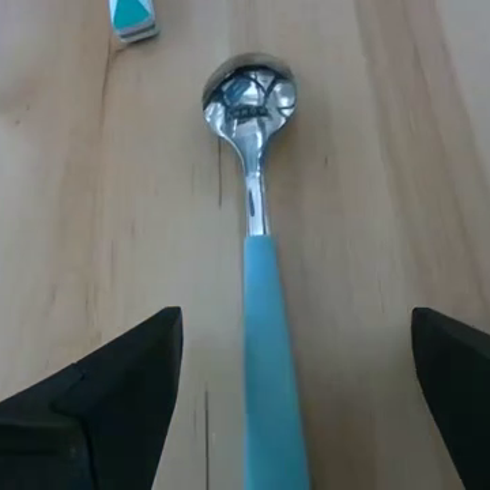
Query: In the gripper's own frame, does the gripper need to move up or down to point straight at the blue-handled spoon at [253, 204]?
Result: up
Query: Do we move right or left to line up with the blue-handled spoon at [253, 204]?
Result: left
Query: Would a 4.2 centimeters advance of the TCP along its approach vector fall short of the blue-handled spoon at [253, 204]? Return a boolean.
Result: false
